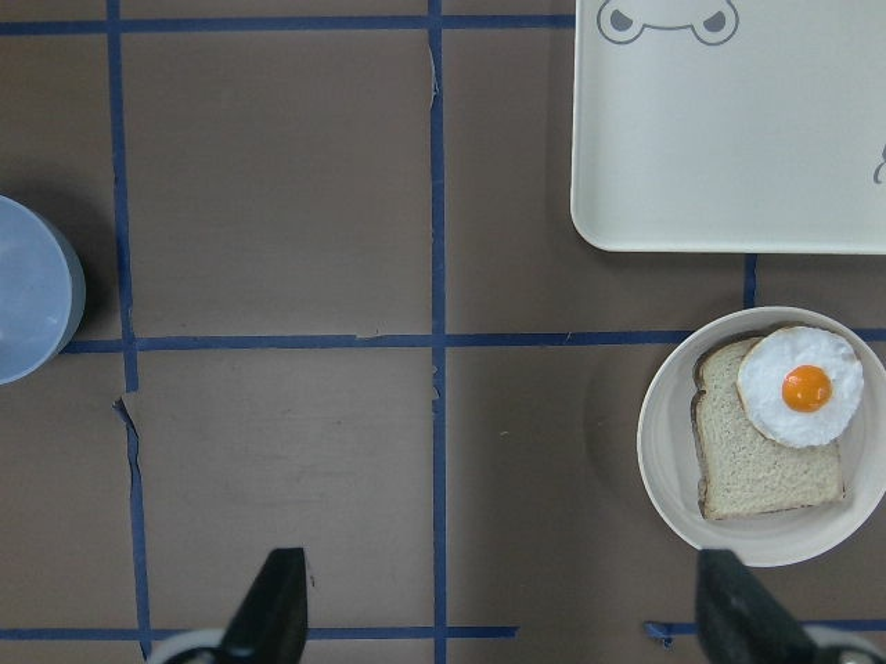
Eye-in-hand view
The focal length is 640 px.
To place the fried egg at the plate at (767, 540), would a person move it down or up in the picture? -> down
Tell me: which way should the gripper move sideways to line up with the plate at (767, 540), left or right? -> right
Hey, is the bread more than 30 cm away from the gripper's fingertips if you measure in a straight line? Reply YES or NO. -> YES
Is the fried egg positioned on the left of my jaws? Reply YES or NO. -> NO
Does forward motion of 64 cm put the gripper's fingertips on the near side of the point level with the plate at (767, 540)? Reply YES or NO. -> NO
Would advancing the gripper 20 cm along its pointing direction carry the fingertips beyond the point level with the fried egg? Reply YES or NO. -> NO
